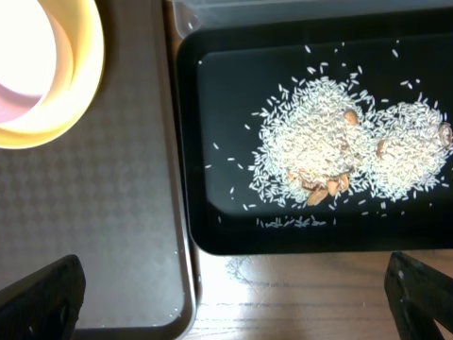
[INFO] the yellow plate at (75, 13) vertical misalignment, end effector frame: up: 8.4 centimeters
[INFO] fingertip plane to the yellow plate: 23.2 centimeters
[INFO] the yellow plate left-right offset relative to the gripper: left: 13.9 centimeters
